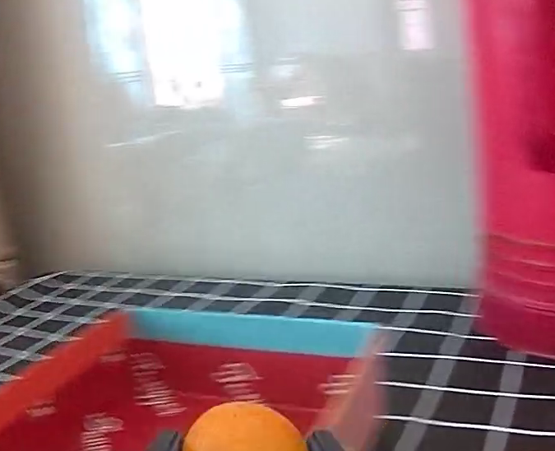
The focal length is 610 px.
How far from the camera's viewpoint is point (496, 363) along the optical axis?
367 mm

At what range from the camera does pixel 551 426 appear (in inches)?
11.44

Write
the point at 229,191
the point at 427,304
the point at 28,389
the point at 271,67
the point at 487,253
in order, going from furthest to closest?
1. the point at 229,191
2. the point at 271,67
3. the point at 427,304
4. the point at 487,253
5. the point at 28,389

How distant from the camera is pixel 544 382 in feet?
1.096

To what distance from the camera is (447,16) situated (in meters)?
0.480

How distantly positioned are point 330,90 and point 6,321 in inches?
14.51

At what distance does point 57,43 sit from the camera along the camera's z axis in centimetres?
65.5

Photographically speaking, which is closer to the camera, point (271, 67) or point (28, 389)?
point (28, 389)

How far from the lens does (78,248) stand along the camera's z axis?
70.5 centimetres

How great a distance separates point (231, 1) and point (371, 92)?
0.162 meters

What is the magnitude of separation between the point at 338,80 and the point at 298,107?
46 millimetres

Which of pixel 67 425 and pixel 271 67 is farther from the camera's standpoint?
pixel 271 67

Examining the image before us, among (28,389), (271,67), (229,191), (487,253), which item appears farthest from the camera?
(229,191)

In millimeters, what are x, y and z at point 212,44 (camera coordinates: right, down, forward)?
(-61, -178, 578)

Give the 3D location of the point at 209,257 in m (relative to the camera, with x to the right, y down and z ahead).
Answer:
(-0.070, 0.032, 0.630)

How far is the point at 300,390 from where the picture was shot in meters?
0.337

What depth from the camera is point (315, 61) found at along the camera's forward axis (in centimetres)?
53.9

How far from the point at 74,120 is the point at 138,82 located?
0.335ft

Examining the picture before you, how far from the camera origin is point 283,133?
567 mm

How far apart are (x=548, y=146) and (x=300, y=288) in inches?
10.88

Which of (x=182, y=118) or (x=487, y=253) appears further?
(x=182, y=118)

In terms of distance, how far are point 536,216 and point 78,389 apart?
0.293 meters

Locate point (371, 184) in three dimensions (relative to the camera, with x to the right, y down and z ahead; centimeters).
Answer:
(8.3, -3.7, 54.2)
